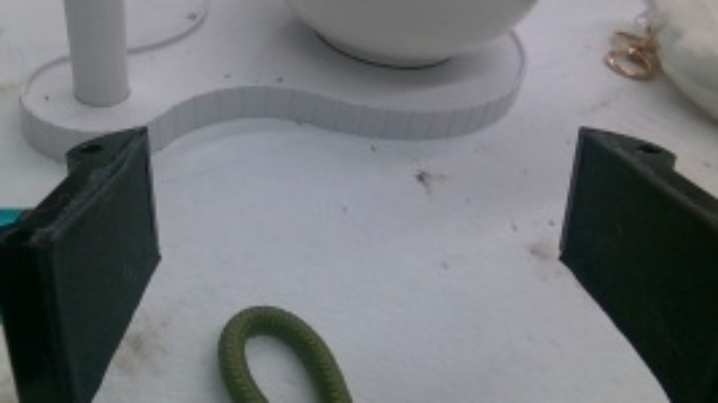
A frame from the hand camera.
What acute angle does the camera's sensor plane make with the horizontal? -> 49°.
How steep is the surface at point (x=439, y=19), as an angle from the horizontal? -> 71°.
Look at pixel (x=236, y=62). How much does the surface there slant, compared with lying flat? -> 2°.
